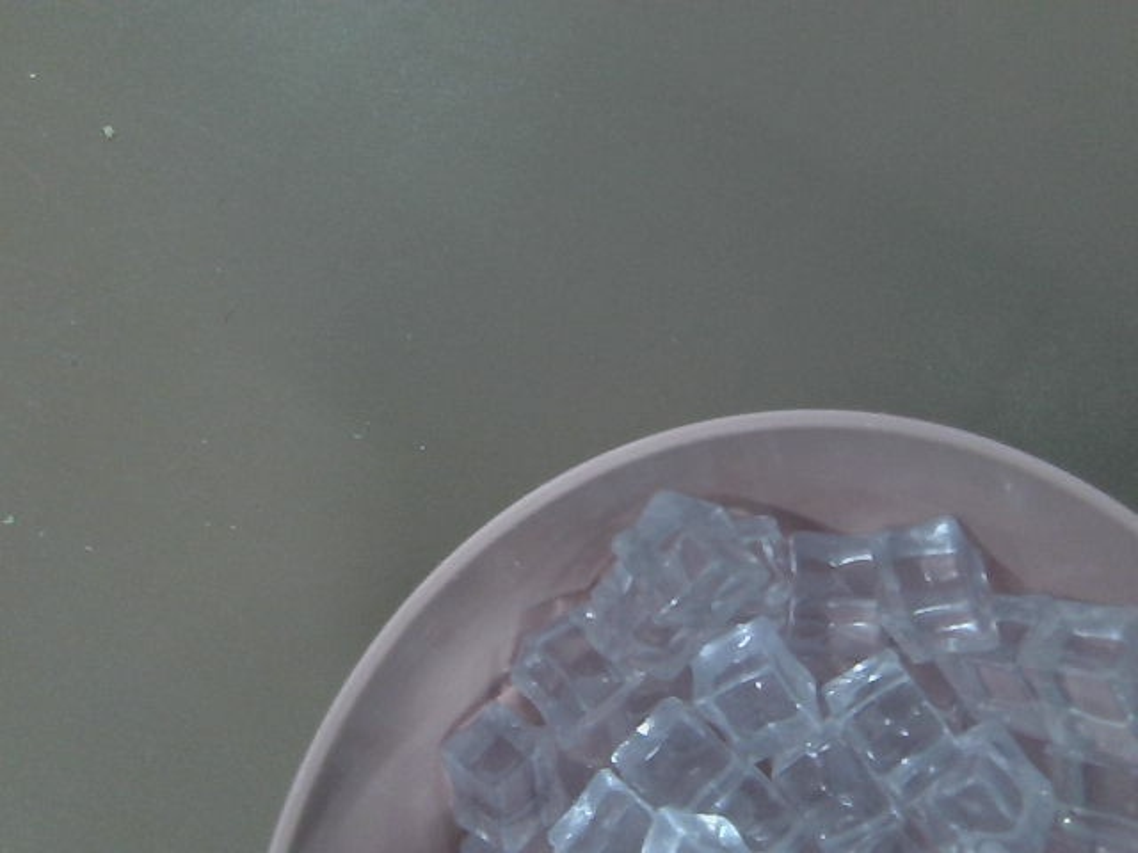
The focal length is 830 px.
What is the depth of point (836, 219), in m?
0.268
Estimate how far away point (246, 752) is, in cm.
22.8
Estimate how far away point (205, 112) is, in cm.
26.9
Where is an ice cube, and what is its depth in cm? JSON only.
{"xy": [753, 688], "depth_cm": 18.5}
